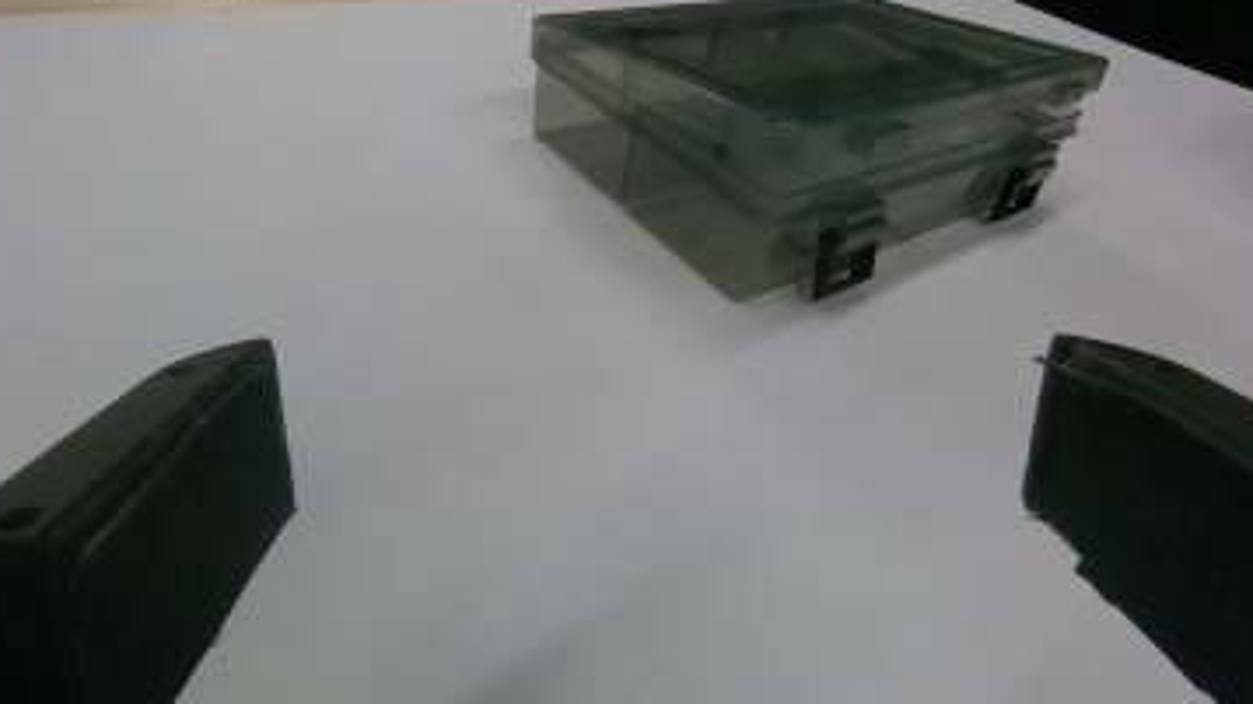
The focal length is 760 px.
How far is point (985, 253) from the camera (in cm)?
29.2
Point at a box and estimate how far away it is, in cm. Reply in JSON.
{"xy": [799, 127], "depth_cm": 21.1}
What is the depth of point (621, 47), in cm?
26.1
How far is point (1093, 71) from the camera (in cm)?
29.7
